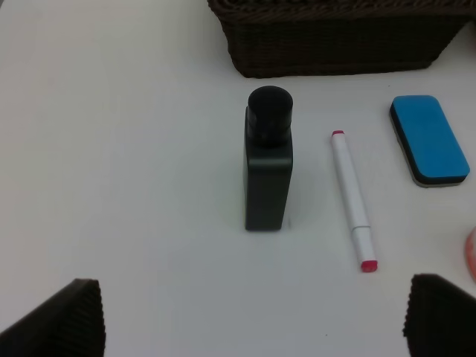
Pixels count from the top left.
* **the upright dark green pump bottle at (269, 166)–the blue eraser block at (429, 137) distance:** 22 centimetres.
